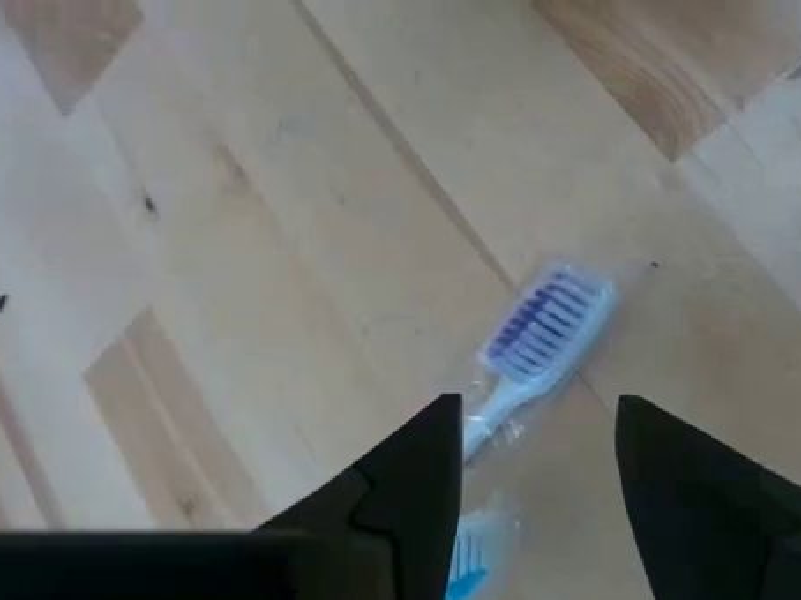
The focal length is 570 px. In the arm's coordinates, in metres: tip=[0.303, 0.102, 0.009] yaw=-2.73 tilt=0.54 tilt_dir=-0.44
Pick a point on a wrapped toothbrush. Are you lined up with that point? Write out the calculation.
Wrapped toothbrush: at (530, 341)
Spot straight below the gripper: (566, 404)
Offset right in the image ≈ -0.007 m
Offset up in the image ≈ 0.014 m
Image right, in the arm's axes = (cos(yaw), sin(yaw)) = (cos(-2.73), sin(-2.73)) = (-0.916, -0.400)
Image up, in the arm's axes = (-sin(yaw), cos(yaw)) = (0.400, -0.916)
Move = offset right × image right + offset up × image up = -0.007 × (-0.916, -0.400) + 0.014 × (0.400, -0.916) = (0.012, -0.010) m
New position = tip + move = (0.303, 0.102) + (0.012, -0.010) = (0.315, 0.092) m
Length of the move = √(0.012² + (-0.010)²) = 0.016 m
Lined up (within 0.02 m)? 0.016 < 0.02, so yes
